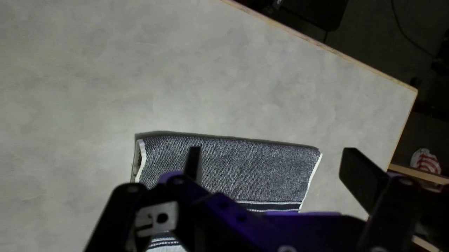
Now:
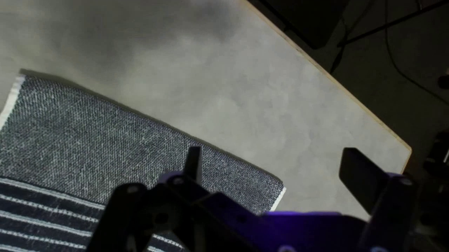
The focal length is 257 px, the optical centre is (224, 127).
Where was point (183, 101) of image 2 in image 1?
[240, 117]
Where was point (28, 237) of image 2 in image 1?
hidden
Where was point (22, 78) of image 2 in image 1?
[143, 143]
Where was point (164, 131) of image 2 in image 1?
[234, 143]
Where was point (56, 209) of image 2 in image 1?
hidden
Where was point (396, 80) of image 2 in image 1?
out of view
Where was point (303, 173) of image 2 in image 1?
[333, 137]
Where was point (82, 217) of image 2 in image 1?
hidden
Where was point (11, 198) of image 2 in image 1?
hidden
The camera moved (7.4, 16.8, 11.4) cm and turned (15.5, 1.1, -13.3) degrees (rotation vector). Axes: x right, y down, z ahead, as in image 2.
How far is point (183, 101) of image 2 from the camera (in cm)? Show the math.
In image 1: (240, 117)
Lens distortion: small
Corrected for the turn = (240, 117) rotated by (-15.5, -1.1, 13.3) degrees = (229, 190)
Parallax in y = 190 − 101 = 89 px
Pixels from centre = 190 − 127 = 63 px
Depth = (focal length × move down − pixels from centre × move ahead) ÷ parallax = (257 × 16.8 − 63 × 11.4) ÷ 89 = (4317.6 − 718.2) ÷ 89 = 3599.4 ÷ 89 = 40.4 cm
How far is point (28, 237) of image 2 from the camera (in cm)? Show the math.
In image 1: hidden, so can't triangulate
Depth ≈ 33.0 cm
